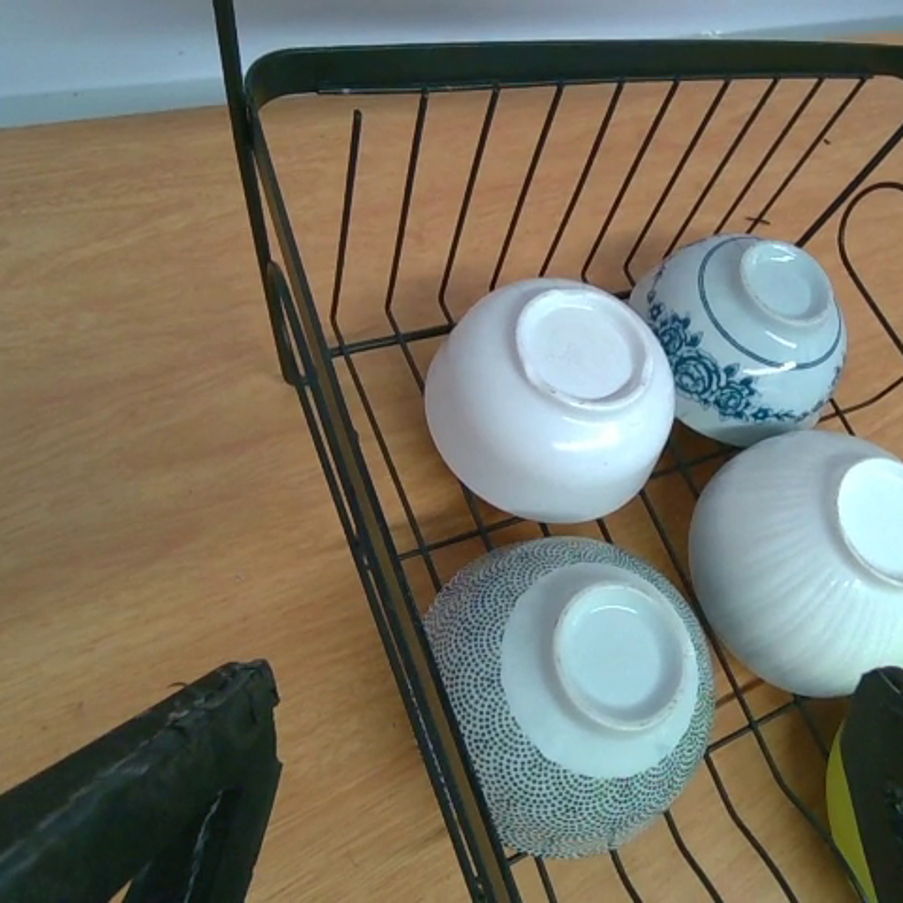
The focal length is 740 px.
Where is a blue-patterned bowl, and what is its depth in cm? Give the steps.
Position in the image: (569, 649)
Edges: (531, 542), (635, 834)
Size in the image = √((635 - 531)² + (834 - 542)²) = 310 px
Real size ≈ 10.3 cm
Distance from the camera = focal length × real size / size in the image = 740 × 10.3 / 310 = 24.6 cm
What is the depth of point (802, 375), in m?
0.338
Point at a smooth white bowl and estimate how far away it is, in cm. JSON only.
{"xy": [819, 540], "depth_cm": 28.2}
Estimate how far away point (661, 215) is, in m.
0.458
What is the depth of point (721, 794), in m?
0.305
